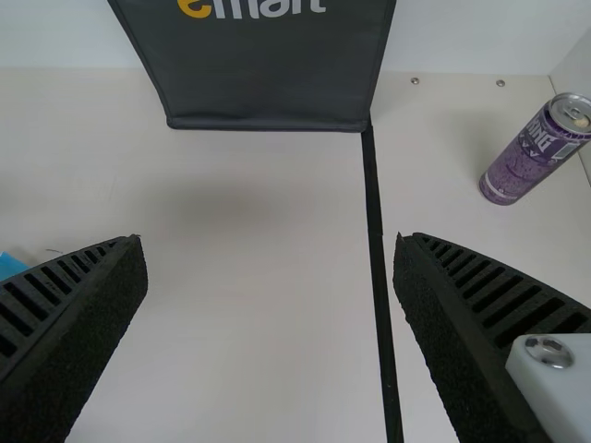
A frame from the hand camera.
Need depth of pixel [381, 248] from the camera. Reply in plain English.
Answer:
The distance from the camera to pixel [381, 248] is 0.463 m.
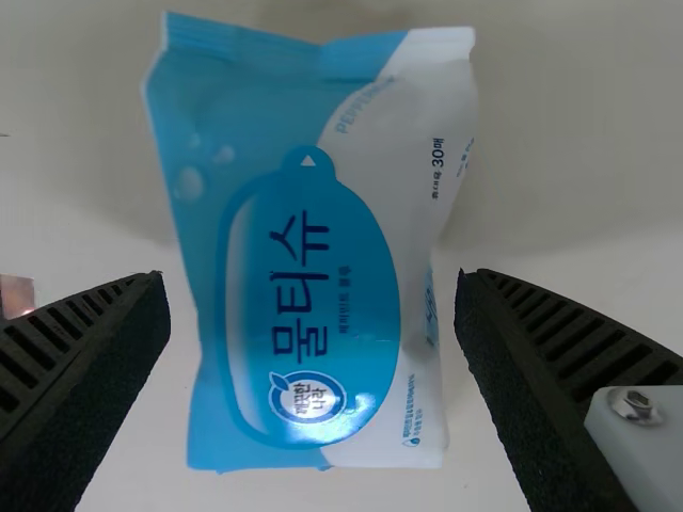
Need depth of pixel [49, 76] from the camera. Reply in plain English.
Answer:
The distance from the camera to pixel [49, 76] is 0.143 m.
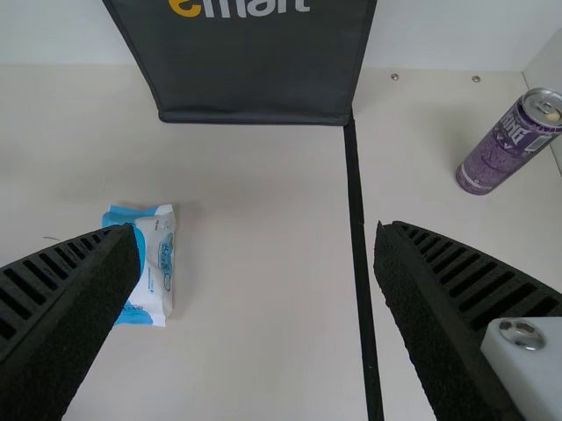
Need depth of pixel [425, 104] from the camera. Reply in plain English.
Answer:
The distance from the camera to pixel [425, 104] is 0.563 m.
